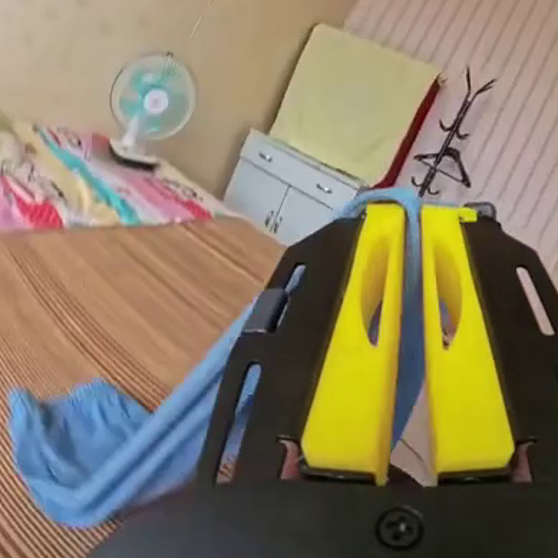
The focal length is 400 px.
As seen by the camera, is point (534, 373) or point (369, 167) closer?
point (534, 373)

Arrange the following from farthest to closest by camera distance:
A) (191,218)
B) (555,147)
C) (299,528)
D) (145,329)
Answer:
(555,147) > (191,218) > (145,329) > (299,528)

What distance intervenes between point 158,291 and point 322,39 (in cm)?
215.8

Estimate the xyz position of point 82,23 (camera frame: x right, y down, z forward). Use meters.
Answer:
(-0.827, -0.895, 1.313)

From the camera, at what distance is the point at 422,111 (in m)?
2.251

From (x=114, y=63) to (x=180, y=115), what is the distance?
0.390 meters

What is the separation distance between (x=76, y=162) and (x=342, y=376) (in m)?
1.526

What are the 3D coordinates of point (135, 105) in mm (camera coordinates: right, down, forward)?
(-598, -639, 1499)

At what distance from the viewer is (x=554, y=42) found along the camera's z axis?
6.289 feet

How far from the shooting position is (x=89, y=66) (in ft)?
4.800

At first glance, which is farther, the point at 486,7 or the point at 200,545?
the point at 486,7

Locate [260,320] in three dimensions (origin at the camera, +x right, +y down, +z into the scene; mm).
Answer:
(-4, 9, 92)

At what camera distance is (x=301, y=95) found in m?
2.462

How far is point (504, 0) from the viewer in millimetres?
2013

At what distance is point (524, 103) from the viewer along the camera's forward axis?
2.099 meters

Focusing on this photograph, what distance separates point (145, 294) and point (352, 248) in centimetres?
87.2

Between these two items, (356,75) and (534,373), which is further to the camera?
(356,75)

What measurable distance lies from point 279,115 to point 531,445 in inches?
107.13

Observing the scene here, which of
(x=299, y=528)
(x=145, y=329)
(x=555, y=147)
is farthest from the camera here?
(x=555, y=147)

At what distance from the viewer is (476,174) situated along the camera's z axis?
2331 mm

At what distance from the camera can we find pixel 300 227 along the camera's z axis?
2432 millimetres

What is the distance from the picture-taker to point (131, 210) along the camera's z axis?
125.1 cm

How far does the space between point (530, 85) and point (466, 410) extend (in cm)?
282.3
